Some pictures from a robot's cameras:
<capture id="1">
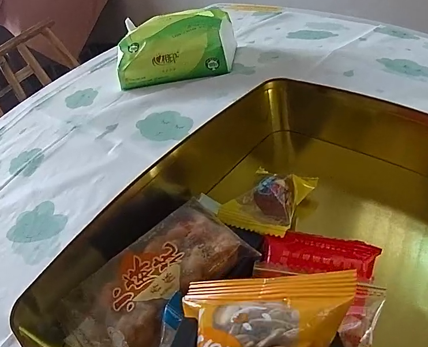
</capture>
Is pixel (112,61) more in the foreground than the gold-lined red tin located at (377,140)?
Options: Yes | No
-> No
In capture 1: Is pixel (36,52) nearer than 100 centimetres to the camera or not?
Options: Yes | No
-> No
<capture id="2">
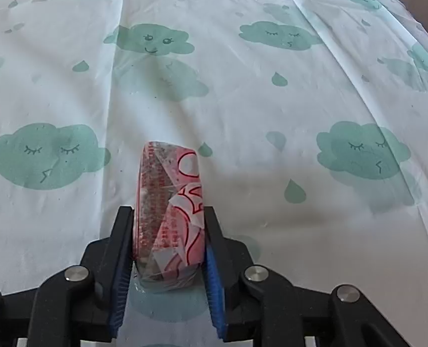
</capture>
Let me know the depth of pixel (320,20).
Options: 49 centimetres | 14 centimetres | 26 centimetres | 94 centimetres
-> 26 centimetres
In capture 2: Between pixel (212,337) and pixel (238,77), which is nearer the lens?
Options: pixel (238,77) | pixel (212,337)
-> pixel (212,337)
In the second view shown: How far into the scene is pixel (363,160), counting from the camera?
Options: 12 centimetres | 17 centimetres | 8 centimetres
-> 17 centimetres
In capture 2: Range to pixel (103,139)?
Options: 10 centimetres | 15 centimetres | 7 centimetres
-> 15 centimetres
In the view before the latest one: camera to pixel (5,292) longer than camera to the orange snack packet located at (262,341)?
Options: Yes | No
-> Yes
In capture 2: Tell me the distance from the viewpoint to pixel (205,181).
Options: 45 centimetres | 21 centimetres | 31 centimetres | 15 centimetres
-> 15 centimetres
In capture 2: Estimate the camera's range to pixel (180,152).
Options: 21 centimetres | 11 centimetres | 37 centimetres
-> 11 centimetres
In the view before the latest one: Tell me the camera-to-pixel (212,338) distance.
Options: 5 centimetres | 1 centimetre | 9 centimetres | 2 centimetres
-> 9 centimetres
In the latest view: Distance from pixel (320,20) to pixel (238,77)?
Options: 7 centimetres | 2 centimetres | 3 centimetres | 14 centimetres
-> 14 centimetres
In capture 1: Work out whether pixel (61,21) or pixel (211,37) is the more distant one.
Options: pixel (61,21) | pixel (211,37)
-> pixel (61,21)
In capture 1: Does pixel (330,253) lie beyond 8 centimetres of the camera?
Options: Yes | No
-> Yes
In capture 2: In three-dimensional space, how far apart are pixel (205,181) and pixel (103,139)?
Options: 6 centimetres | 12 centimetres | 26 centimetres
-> 6 centimetres
